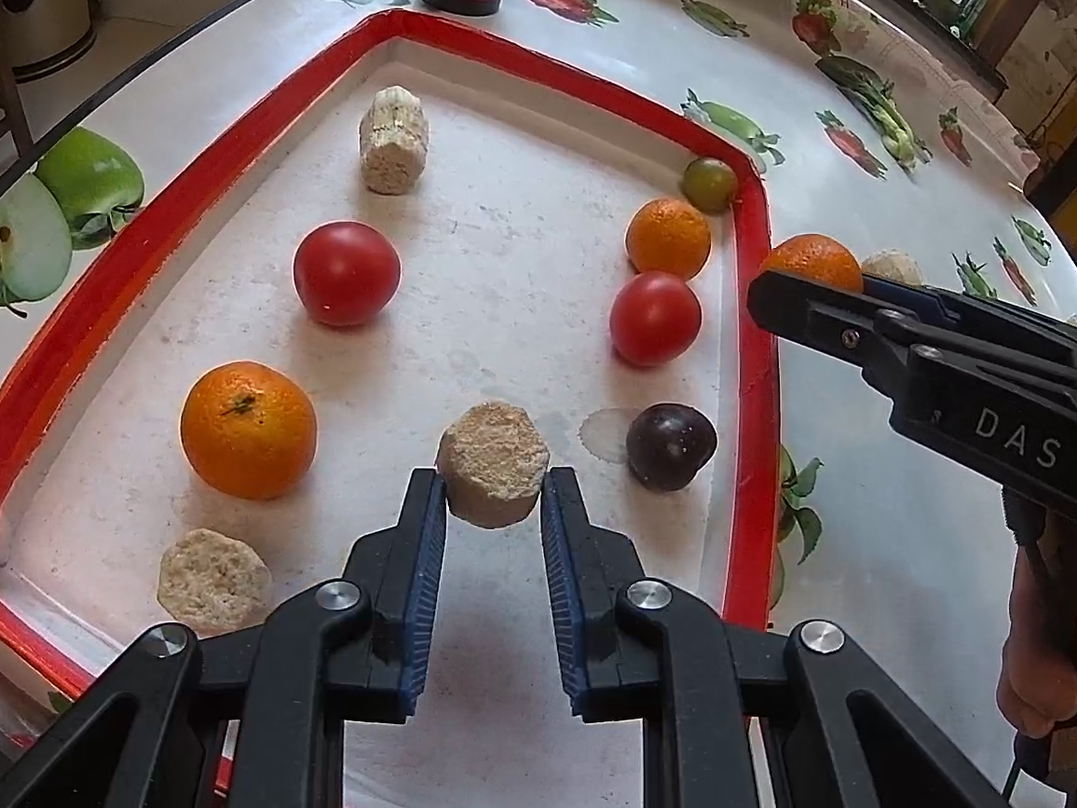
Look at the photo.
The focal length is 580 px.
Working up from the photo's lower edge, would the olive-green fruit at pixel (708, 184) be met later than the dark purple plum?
yes
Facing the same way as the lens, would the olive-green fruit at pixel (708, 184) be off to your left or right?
right
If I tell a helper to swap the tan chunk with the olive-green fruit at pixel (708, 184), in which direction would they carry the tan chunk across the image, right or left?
right
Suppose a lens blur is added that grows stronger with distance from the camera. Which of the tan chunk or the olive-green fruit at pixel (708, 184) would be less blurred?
the tan chunk
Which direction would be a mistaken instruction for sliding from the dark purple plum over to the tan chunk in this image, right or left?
right
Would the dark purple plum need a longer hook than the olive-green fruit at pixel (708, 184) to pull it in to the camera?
no
